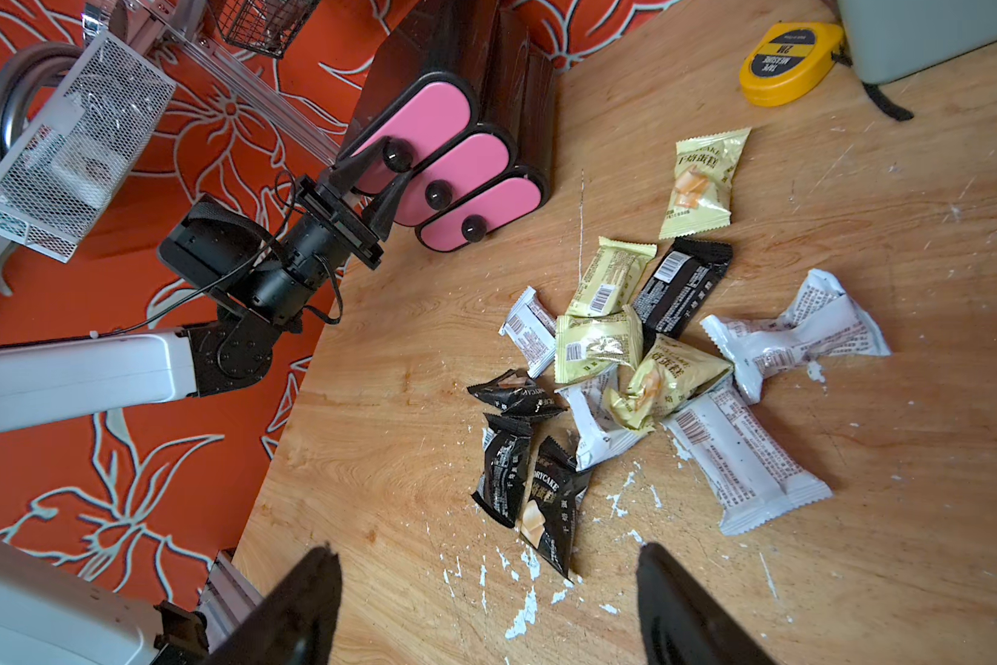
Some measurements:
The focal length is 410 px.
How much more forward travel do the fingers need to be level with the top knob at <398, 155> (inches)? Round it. It's 15 inches.
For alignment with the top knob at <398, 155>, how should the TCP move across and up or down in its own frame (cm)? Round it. The gripper should go 9 centimeters left and 6 centimeters up.
